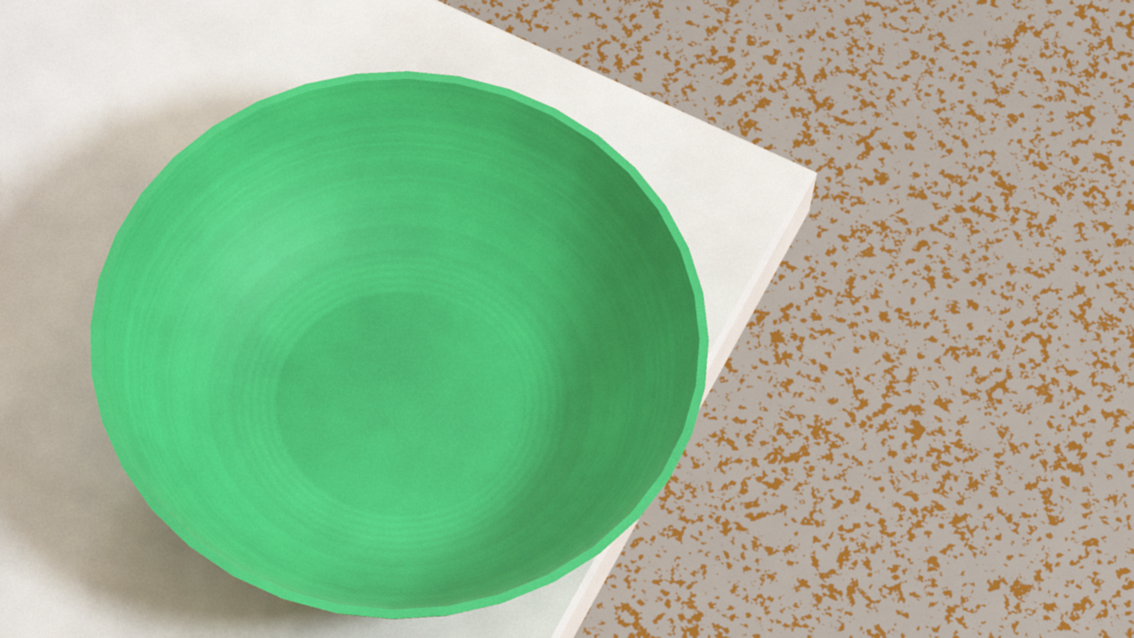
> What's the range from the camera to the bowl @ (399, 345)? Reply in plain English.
Relative to the camera, the bowl @ (399, 345) sits at a depth of 45.5 in.
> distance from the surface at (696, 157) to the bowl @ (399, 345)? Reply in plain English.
A string stretched from the surface at (696, 157) to the bowl @ (399, 345) would measure 5.0 in.
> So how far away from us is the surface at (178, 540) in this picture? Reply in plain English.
The surface at (178, 540) appears at a camera distance of 44.3 in.
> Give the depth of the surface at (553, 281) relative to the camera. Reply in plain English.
The estimated depth of the surface at (553, 281) from the camera is 45.7 in.
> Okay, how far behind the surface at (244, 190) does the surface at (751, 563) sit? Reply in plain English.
Relative to the surface at (244, 190), the surface at (751, 563) is further back by 36.6 in.
